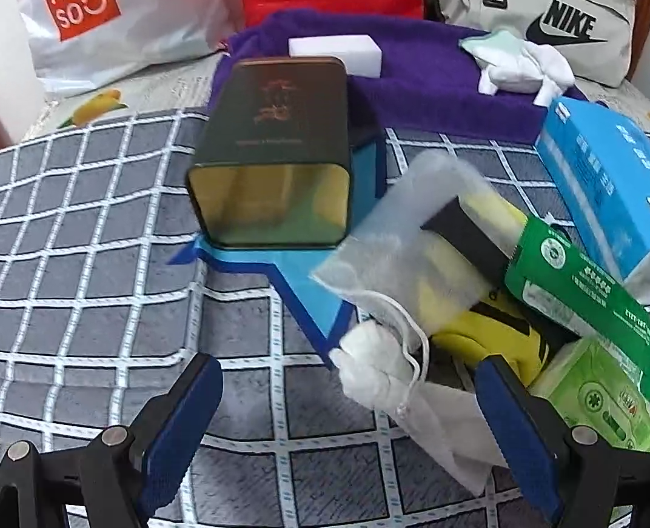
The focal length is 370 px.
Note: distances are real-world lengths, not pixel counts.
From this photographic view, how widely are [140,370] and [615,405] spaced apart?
21.4 cm

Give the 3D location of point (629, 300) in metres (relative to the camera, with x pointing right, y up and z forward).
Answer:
(0.175, -0.022, 0.161)

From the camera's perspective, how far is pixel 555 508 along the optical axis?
5.2 cm

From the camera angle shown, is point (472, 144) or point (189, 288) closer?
point (189, 288)

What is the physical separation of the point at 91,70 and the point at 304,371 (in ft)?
1.356

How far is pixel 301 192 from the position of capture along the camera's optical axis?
17.3 cm

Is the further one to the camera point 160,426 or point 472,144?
point 472,144

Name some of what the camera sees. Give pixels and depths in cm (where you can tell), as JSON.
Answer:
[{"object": "purple towel", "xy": [404, 81]}, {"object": "white drawstring pouch", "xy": [404, 227], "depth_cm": 17.4}, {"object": "dark green tin", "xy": [277, 154], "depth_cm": 16.1}, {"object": "beige Nike bag", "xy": [538, 2], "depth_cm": 32.9}, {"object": "white sponge", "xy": [335, 51]}, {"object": "green wipes packet", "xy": [580, 287], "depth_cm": 16.2}]

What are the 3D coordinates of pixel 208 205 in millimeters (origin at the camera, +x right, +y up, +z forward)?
(-60, 29, 182)

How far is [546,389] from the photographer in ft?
0.409

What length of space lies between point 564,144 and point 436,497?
24.3cm

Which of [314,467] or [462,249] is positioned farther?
[462,249]

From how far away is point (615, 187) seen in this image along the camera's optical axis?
0.542ft

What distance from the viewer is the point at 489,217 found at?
180 mm

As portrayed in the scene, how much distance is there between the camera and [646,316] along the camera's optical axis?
0.160 metres

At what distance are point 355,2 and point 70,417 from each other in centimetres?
47.8

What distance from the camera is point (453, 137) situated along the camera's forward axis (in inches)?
10.61

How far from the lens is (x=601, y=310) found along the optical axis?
0.157 meters
